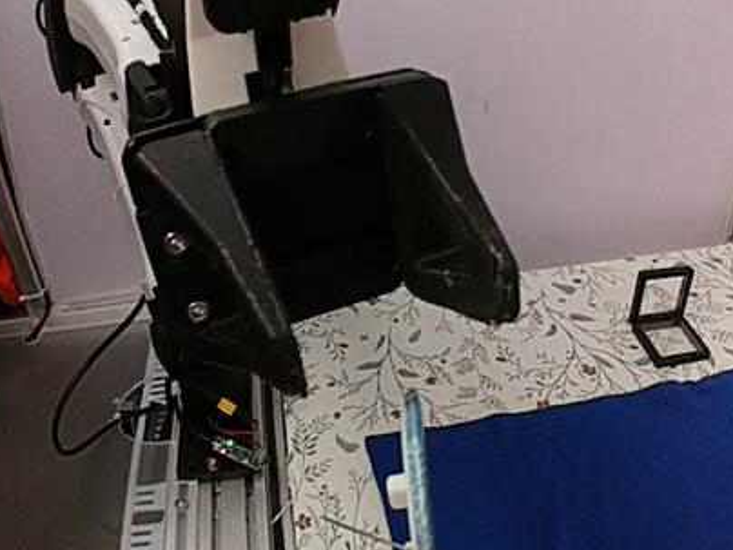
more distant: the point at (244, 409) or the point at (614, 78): point at (614, 78)
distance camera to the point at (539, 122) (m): 0.73
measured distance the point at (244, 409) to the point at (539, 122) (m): 0.48
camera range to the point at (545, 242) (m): 0.82
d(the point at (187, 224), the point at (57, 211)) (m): 0.65
